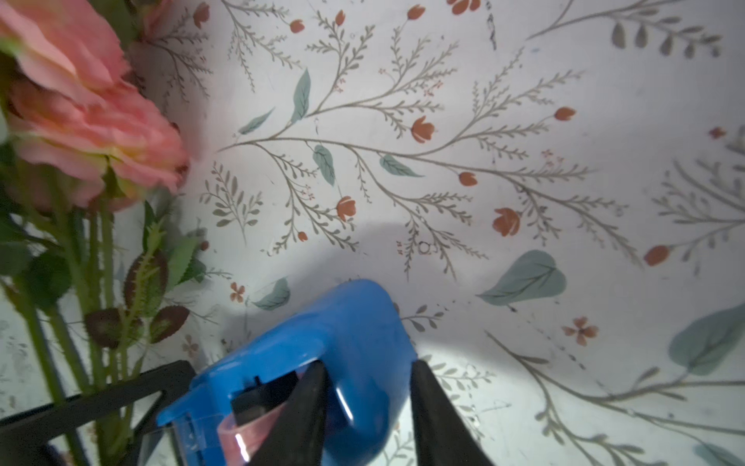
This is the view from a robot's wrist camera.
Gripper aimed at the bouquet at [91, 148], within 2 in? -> no
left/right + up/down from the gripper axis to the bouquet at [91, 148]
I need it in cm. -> left by 13.0 cm, up by 6.5 cm
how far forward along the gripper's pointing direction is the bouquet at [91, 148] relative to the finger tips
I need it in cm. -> approx. 5.9 cm
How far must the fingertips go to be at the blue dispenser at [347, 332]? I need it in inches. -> approx. 0.7 in
